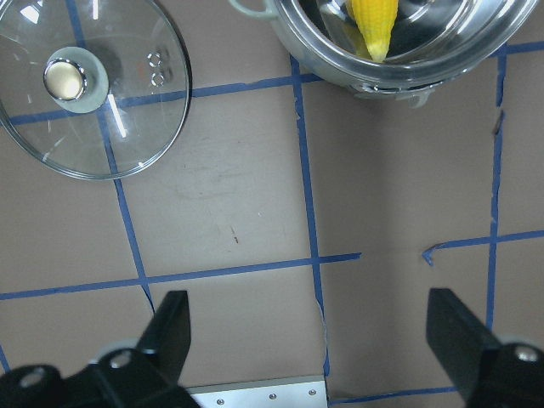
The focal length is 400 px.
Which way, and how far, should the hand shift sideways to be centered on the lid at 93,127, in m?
Left by 0.246 m.
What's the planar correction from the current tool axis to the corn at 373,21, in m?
Right by 0.072 m / up by 0.161 m.
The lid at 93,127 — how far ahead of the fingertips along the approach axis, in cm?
About 34.2 cm.
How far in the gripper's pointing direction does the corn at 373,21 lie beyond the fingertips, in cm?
About 25.6 cm.
